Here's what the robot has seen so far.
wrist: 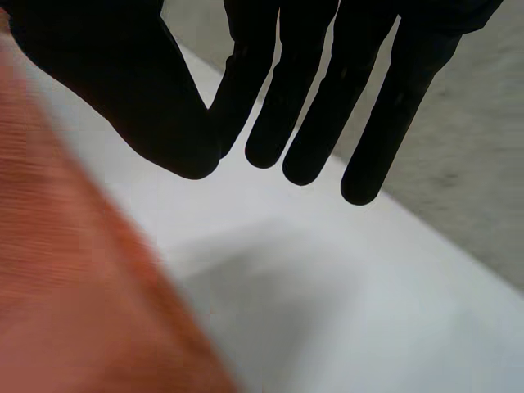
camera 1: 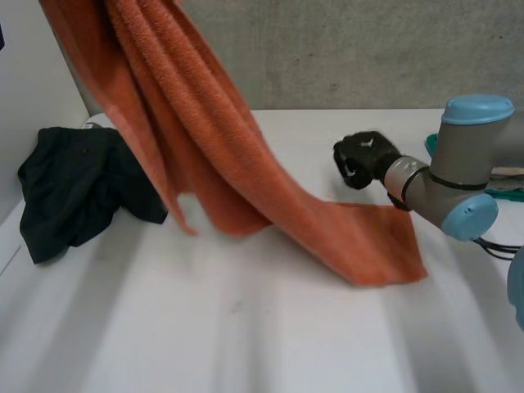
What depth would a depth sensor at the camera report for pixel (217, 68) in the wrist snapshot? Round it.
~67 centimeters.

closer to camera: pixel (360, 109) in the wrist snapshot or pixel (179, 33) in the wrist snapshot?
Pixel (360, 109) in the wrist snapshot.

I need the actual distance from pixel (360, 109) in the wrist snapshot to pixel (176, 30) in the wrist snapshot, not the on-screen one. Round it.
~47 centimeters.

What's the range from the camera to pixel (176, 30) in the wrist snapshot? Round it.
~73 centimeters.

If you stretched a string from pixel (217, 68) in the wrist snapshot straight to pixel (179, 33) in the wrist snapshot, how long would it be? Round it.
~15 centimeters.

